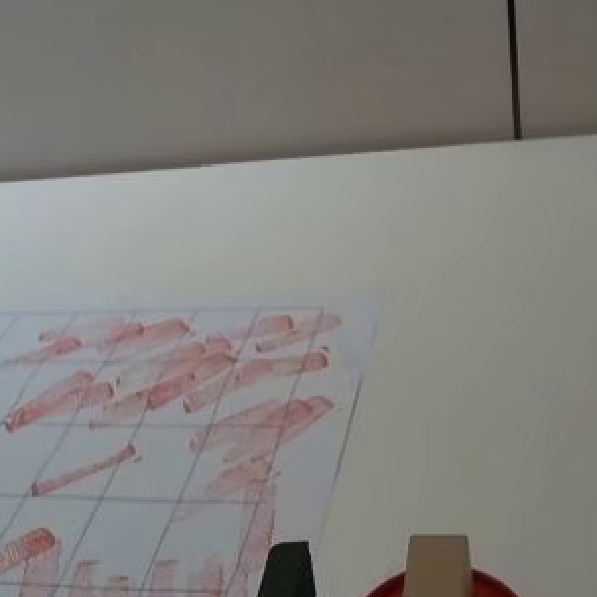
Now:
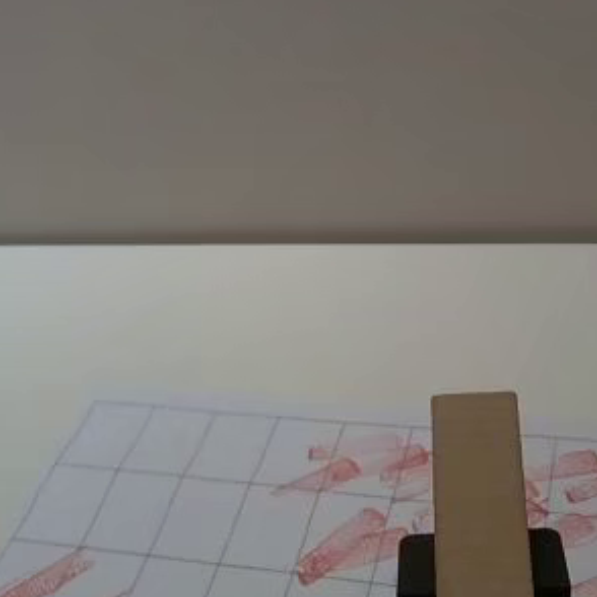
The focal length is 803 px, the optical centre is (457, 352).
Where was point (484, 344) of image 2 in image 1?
[214, 246]
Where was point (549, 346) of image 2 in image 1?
[270, 244]
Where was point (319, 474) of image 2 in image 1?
[45, 350]
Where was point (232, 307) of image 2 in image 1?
out of view
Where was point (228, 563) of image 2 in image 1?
out of view
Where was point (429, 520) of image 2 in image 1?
[132, 376]
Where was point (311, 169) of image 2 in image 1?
[75, 115]
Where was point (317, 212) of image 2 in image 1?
[89, 159]
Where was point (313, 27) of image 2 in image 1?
out of view
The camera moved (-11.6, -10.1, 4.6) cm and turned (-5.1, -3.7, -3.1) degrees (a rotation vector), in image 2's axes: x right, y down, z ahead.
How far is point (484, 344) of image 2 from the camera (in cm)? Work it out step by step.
Match in image 1: (214, 246)
Lens distortion: small
Without the rotation = (214, 246) rotated by (5.1, 3.7, 3.1) degrees = (274, 163)
Disparity in x = 274 - 484 = -210 px
Pixels from centre = 274 - 457 = -183 px
Depth = (focal length * move right - pixels from centre * move ahead) / disparity = (803 * (-11.6) - (-183) * 4.6) / (-210) = (-9314.8 - (-841.8)) / (-210) = -8473 / (-210) = 40.3 cm
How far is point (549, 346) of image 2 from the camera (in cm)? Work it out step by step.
Match in image 1: (270, 244)
Lens distortion: small
Without the rotation = (270, 244) rotated by (5.1, 3.7, 3.1) degrees = (329, 163)
Disparity in x = 329 - 549 = -220 px
Pixels from centre = 329 - 457 = -128 px
Depth = (focal length * move right - pixels from centre * move ahead) / disparity = (803 * (-11.6) - (-128) * 4.6) / (-220) = (-9314.8 - (-588.8)) / (-220) = -8726 / (-220) = 39.7 cm
